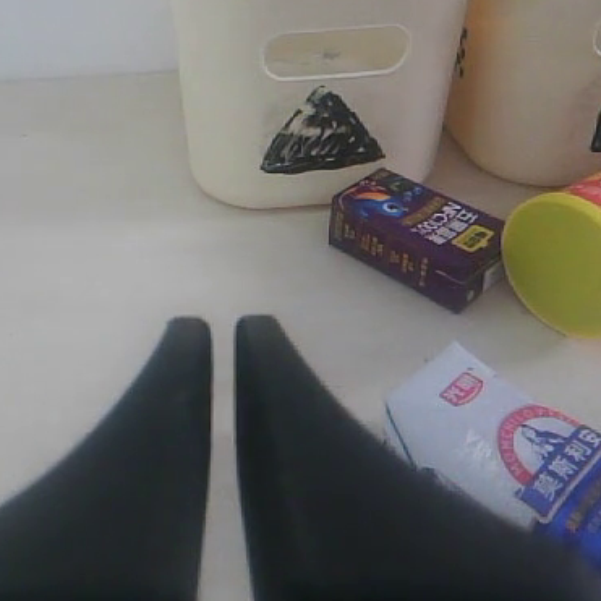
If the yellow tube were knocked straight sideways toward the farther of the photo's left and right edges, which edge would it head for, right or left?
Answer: left
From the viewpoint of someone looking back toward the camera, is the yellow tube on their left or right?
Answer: left
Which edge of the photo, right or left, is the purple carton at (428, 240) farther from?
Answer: left
